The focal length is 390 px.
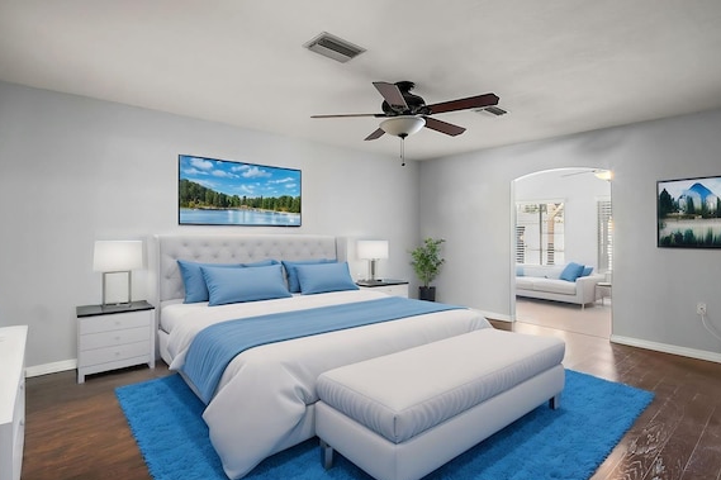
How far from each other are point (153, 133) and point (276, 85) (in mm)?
1646

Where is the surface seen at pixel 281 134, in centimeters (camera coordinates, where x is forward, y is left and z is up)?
(511, 103, 139)

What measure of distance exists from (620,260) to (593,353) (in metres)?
1.23

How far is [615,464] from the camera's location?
86.6 inches

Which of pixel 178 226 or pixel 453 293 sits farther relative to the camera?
pixel 453 293

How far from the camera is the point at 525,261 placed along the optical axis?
9.44 metres

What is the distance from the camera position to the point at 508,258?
5711 millimetres

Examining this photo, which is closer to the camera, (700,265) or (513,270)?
(700,265)

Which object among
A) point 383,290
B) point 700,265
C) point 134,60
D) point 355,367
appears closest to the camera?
point 355,367

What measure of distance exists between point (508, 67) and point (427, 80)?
0.65 metres

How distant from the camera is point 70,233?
3738 millimetres

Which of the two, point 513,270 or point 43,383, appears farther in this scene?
point 513,270

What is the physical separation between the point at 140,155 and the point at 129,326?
5.70 ft

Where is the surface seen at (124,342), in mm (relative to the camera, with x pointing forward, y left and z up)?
(3670, 2174, -945)

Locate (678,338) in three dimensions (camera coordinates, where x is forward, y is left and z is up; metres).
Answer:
(4.19, -3.50, -1.08)

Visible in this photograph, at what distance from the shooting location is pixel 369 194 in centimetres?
616

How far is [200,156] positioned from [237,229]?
3.11ft

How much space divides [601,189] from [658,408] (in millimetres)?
6309

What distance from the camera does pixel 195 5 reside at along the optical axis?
225cm

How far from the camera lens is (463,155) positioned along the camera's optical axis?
6.25 meters

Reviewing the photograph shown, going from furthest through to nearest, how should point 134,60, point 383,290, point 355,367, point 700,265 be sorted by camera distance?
point 383,290
point 700,265
point 134,60
point 355,367

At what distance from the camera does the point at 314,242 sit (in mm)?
5218

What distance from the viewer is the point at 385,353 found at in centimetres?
269
